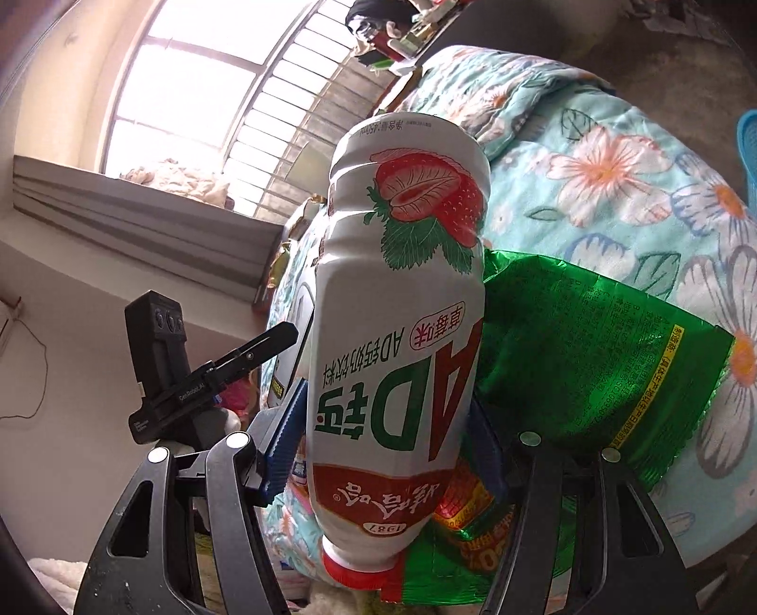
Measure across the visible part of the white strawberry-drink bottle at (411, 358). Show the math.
Physical span ≈ 5.4 cm
Endpoints: (311, 350), (477, 364)
Span in the image = √((477 − 311)² + (364 − 350)²) = 167 px
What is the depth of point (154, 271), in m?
1.14
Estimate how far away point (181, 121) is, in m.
1.55
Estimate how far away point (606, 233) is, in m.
0.12
